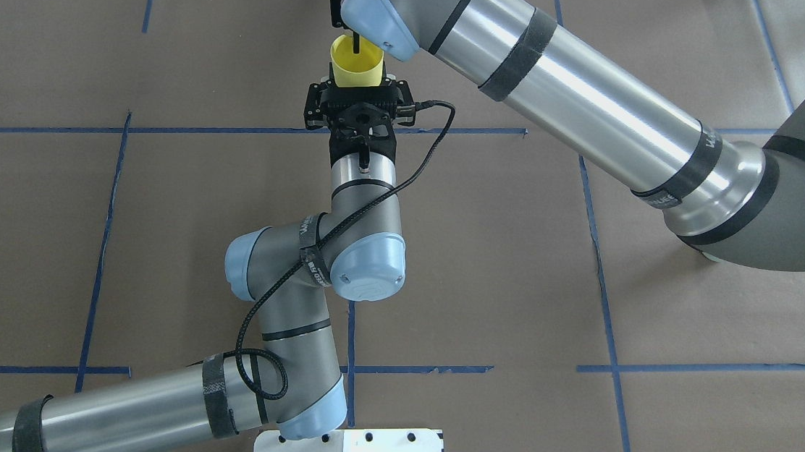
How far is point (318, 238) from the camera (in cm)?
51.6
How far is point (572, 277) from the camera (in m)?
0.811
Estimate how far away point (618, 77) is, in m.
0.400
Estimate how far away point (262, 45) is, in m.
0.966
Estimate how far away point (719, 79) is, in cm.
93.9
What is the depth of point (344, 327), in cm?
78.1
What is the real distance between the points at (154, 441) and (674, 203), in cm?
51.4
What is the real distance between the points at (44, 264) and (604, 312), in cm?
89.1
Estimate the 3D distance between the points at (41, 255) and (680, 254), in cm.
103.5
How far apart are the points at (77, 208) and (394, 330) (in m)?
0.561
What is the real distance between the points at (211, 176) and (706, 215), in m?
0.706
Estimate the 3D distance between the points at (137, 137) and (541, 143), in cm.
71.1
